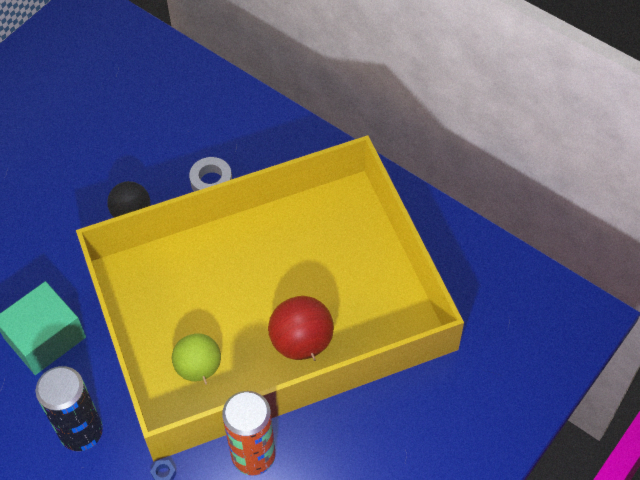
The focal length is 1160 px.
Camera-to-box located at (40, 328) range?
Options: 68 cm | 141 cm
141 cm
The ball located at (127, 198) is how far from the camera?
Options: 248 cm | 409 cm | 151 cm
151 cm
distance from camera to the nut located at (163, 465)?
Options: 278 cm | 67 cm | 137 cm | 566 cm
137 cm
Of the two, the spot at (19, 345) and the spot at (522, 164), which is closest to the camera?
Options: the spot at (522, 164) | the spot at (19, 345)
the spot at (19, 345)
How far from the camera would you say the spot at (353, 364) is?
Options: 82 cm | 137 cm | 382 cm | 228 cm
137 cm
Give me the range from the camera to the spot at (231, 304).
Options: 89 cm | 149 cm
149 cm
What's the z-distance of the spot at (632, 318) from the camera?
Options: 27 cm | 47 cm | 84 cm | 147 cm
147 cm
distance from camera to the spot at (344, 202)?
Options: 307 cm | 156 cm | 1186 cm | 604 cm
156 cm
